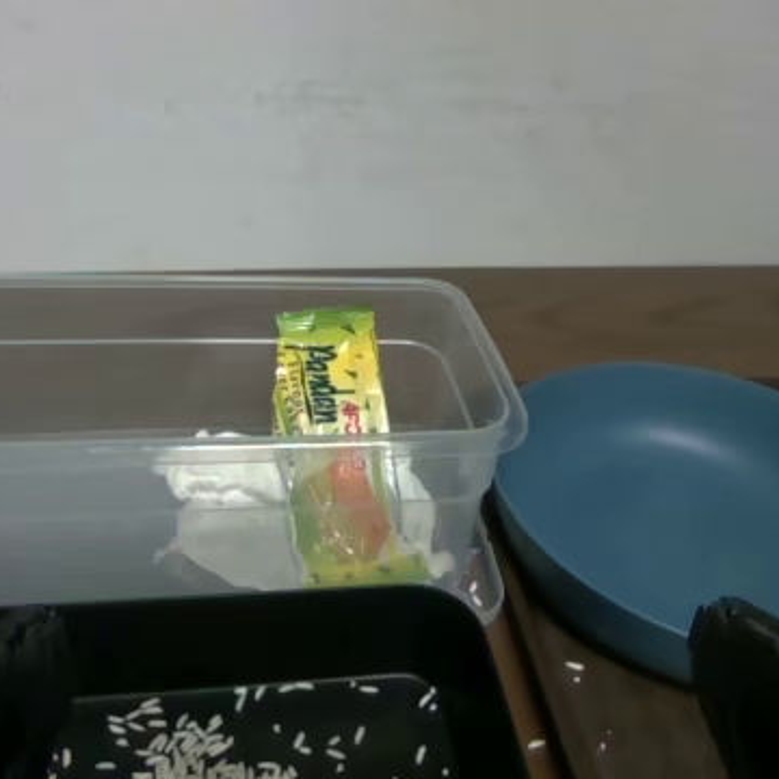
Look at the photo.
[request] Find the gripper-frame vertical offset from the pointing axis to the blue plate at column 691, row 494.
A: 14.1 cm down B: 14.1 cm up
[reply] A
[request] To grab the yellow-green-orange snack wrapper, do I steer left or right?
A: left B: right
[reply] A
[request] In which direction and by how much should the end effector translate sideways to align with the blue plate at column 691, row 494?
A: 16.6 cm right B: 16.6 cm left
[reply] A
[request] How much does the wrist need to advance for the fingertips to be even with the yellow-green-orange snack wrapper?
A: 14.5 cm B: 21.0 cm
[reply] B
